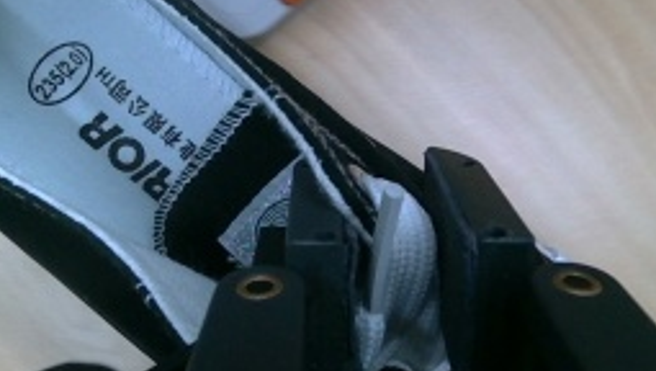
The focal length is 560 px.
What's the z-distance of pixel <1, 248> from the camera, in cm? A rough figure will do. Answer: Close to 20 centimetres.
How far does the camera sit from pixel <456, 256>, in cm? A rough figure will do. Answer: I'd say 8 centimetres.
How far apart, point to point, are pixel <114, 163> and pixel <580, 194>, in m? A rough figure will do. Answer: I'd say 0.19 metres.
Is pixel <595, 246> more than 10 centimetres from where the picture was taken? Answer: Yes.
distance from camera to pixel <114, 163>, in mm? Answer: Its depth is about 170 millimetres.
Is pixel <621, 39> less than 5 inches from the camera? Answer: No.
